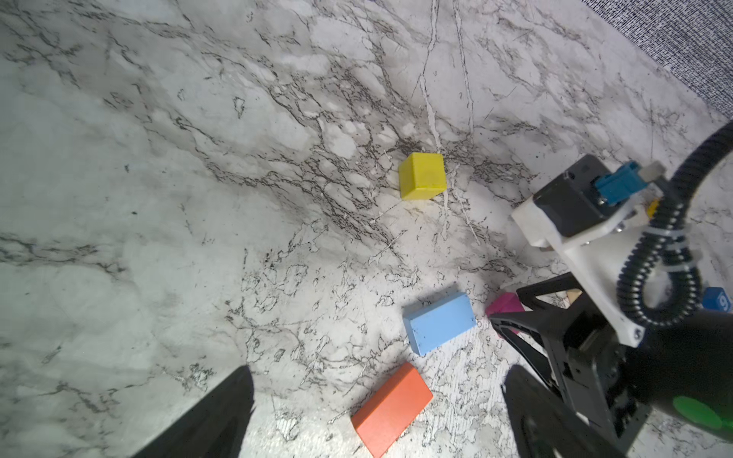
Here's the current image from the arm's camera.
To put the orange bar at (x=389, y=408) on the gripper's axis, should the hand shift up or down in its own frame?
down
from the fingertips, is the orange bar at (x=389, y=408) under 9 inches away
yes
